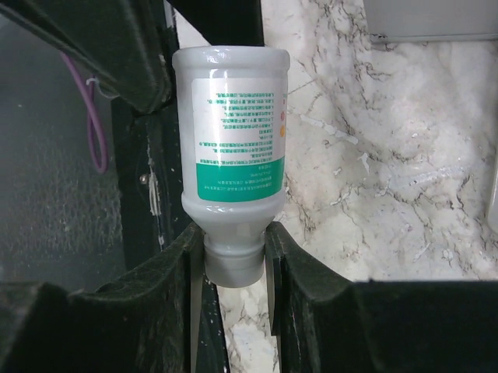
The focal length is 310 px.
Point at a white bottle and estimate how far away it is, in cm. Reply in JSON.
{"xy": [232, 87], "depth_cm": 10.1}
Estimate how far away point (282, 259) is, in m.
0.097
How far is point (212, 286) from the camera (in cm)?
32.6
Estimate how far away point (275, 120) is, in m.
0.112
